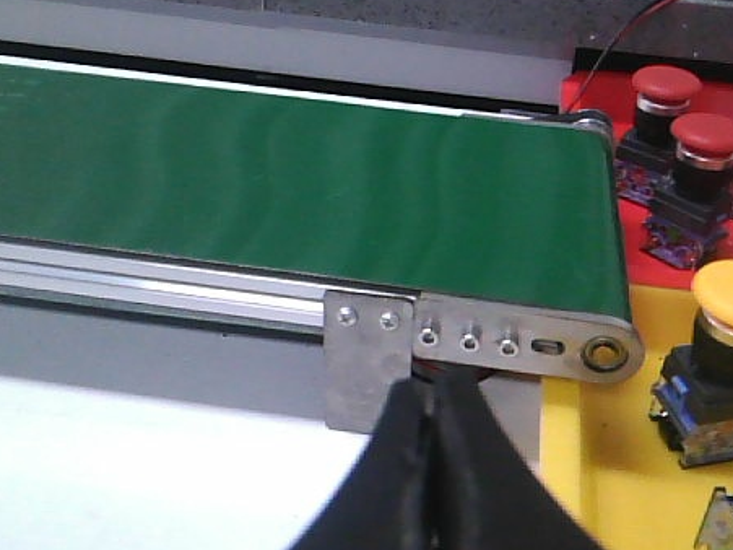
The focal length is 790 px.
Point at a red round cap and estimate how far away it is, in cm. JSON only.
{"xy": [663, 83], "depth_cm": 44.0}
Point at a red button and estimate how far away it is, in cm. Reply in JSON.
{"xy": [707, 134], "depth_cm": 38.9}
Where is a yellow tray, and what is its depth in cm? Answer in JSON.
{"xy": [610, 467], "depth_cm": 30.9}
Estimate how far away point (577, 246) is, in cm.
31.6
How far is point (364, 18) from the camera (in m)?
0.56
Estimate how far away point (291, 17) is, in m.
0.59
